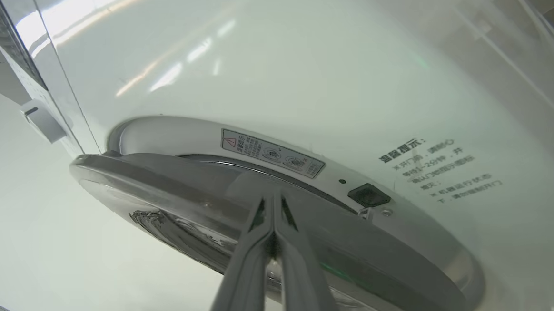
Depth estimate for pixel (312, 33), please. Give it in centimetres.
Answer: roughly 8.9cm
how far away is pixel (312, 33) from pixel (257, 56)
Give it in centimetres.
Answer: roughly 2.7cm
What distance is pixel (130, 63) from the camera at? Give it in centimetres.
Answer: roughly 13.9cm
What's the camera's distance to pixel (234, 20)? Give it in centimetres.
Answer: roughly 9.4cm
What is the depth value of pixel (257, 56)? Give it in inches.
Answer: roughly 4.1in
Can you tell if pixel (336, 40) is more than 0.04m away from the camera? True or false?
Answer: true
